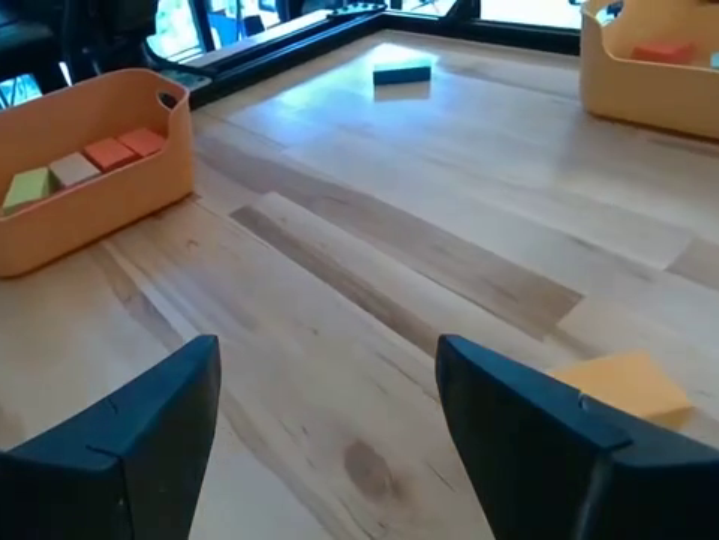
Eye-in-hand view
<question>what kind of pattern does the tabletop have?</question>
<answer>it has a wood grain pattern with lighter and darker planks.</answer>
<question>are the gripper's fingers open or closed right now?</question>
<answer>the gripper is open, with a wide gap between its fingers.</answer>
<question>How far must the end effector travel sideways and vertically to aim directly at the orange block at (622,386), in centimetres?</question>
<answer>right: 11.7 cm / down: 5.1 cm</answer>
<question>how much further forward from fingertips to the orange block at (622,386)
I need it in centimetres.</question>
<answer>about 6.3 cm</answer>
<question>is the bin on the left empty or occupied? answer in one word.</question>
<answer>occupied</answer>
